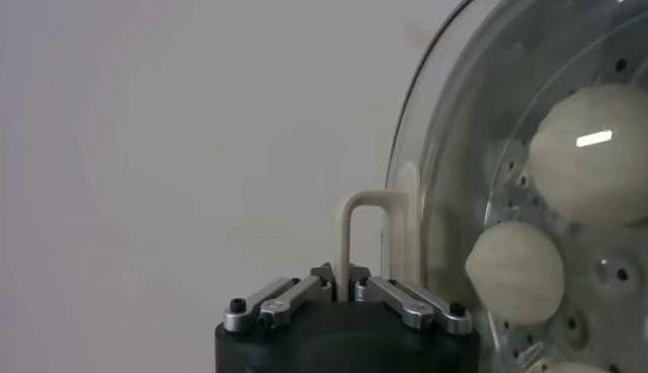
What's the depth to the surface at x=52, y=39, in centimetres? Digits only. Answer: 48
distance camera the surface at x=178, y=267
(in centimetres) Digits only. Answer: 45
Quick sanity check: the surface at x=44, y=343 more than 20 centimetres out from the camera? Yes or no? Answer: yes
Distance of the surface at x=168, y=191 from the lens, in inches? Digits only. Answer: 18
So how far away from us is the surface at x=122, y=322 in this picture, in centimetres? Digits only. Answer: 44
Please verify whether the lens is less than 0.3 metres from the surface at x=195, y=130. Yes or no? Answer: no
